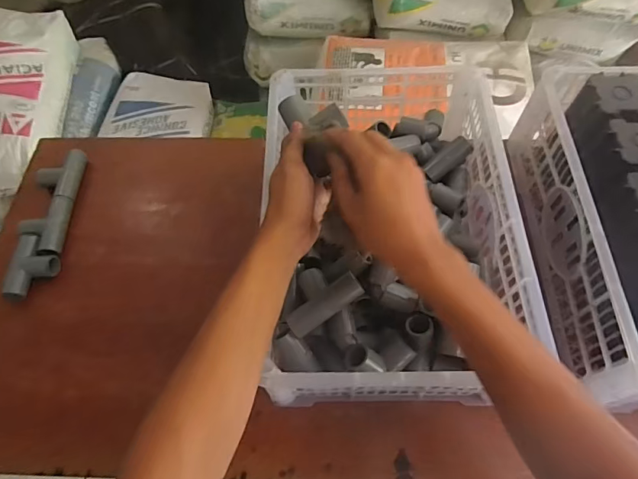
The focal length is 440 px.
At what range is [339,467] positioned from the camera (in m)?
0.489

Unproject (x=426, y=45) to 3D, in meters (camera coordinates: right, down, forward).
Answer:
(0.265, -0.480, 1.094)

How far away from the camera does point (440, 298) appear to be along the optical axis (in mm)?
346

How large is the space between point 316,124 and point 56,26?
1.121 m

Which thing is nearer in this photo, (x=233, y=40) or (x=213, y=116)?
(x=213, y=116)

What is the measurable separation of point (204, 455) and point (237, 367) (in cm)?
7.0

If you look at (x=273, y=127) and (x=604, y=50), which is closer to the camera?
(x=273, y=127)

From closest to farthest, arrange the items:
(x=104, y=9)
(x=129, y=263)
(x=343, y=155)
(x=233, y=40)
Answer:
(x=343, y=155) → (x=129, y=263) → (x=104, y=9) → (x=233, y=40)

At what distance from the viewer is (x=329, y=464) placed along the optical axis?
0.491 m

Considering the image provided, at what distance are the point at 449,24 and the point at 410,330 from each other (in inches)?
38.72

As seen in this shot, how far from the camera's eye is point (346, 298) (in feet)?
1.557

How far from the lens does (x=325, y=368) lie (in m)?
0.493

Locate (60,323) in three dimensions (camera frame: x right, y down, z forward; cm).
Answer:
(-33.6, 11.0, 57.6)

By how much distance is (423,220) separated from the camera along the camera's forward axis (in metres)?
0.360

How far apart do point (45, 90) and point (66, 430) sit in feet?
3.050

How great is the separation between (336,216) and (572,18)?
47.07 inches

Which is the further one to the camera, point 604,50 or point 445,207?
point 604,50

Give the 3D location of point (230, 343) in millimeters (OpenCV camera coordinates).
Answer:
(-73, 86, 367)

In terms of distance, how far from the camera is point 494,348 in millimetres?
331

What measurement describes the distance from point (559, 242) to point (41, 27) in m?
1.351

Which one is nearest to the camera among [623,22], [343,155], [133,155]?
[343,155]

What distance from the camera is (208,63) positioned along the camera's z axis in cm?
143.5

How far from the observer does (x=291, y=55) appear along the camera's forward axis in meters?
1.332
